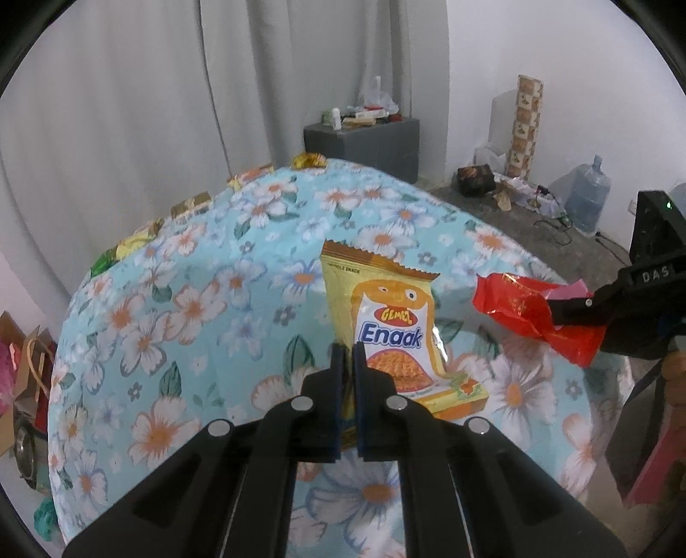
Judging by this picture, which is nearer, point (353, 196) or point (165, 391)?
point (165, 391)

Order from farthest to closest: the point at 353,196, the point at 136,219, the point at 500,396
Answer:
the point at 136,219 > the point at 353,196 > the point at 500,396

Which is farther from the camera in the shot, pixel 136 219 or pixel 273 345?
pixel 136 219

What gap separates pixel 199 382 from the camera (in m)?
0.173

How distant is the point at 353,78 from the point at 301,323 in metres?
1.503

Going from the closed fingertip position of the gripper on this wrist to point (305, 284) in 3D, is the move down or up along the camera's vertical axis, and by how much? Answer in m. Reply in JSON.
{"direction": "up", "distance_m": 0.040}

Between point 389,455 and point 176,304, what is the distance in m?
0.253

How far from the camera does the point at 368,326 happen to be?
0.128 meters

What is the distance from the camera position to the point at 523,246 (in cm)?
97.5

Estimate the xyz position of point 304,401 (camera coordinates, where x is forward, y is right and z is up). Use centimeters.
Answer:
(7.4, -1.2, -3.4)

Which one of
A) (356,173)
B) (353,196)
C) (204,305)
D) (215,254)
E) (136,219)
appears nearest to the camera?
(204,305)

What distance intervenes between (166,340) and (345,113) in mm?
1395

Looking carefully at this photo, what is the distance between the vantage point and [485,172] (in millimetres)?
1218

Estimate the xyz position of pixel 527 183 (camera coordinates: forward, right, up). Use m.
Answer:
(1.222, 1.119, 0.644)

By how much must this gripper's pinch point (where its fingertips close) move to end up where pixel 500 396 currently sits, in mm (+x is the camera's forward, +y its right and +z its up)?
(12, 105, -36)

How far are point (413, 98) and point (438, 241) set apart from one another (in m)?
1.482

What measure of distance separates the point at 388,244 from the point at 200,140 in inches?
38.54

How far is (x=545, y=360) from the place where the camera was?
154 millimetres

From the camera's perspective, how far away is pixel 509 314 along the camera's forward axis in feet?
0.668

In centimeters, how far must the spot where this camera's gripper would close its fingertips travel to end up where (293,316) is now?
9.0

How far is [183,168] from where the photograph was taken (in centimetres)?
82.6

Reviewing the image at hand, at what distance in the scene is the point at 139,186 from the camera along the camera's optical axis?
29.08 inches

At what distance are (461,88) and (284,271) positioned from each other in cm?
155.2

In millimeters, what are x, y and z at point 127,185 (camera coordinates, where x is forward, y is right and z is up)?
(701, -827, 399)

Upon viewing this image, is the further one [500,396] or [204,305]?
[204,305]

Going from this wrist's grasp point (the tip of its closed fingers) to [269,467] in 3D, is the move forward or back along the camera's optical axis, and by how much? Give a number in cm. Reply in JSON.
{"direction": "back", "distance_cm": 8.1}

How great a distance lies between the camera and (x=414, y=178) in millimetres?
1412
